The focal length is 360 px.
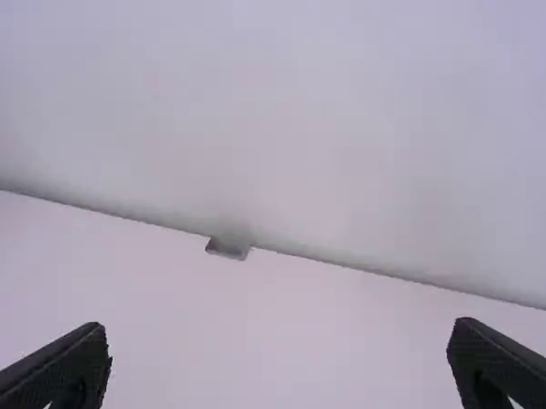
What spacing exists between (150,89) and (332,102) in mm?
233

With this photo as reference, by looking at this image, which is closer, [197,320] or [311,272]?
[197,320]

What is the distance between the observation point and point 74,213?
0.599 m

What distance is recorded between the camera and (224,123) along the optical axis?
46.3cm

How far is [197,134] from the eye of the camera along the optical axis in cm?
48.6

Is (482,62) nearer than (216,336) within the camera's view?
Yes

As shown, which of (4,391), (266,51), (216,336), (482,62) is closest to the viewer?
(4,391)

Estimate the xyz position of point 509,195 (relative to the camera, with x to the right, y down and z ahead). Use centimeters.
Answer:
(27.7, -1.1, 41.3)

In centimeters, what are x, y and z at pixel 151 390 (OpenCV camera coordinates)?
(-13.1, 20.1, 38.5)

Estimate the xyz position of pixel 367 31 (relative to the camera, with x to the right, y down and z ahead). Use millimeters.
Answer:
(93, -171, 353)

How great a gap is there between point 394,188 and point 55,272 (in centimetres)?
47.5

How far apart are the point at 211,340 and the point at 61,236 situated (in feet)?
0.998

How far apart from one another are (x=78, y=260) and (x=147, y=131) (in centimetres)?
21.4

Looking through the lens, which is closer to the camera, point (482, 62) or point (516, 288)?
point (482, 62)

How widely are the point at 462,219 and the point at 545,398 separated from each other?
1.426 ft

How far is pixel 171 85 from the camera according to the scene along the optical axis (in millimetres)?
452

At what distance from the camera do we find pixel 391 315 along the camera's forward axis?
46.9 cm

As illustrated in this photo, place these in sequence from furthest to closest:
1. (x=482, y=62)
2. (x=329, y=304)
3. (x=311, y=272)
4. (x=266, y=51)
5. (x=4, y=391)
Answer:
(x=311, y=272) → (x=329, y=304) → (x=266, y=51) → (x=482, y=62) → (x=4, y=391)

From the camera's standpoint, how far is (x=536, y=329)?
0.457m

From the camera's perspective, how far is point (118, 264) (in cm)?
51.9

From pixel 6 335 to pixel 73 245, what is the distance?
150 millimetres

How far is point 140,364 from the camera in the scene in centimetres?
40.7

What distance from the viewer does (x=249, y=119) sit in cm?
45.0
